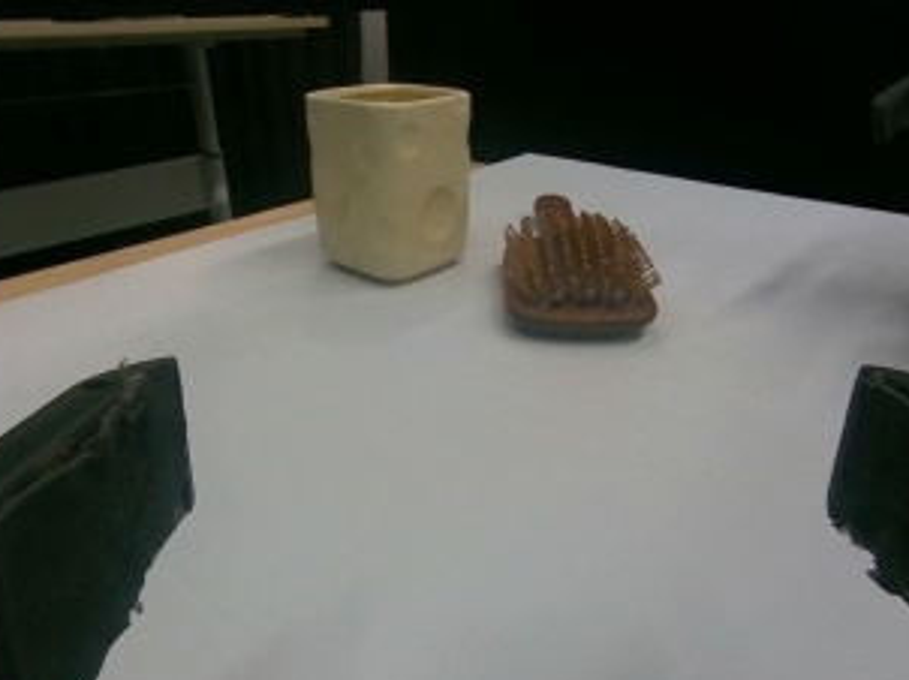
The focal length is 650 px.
narrower than 50 mm, the cup located at x=389, y=127? Write 1 for yes and 0 for no.
Answer:
0
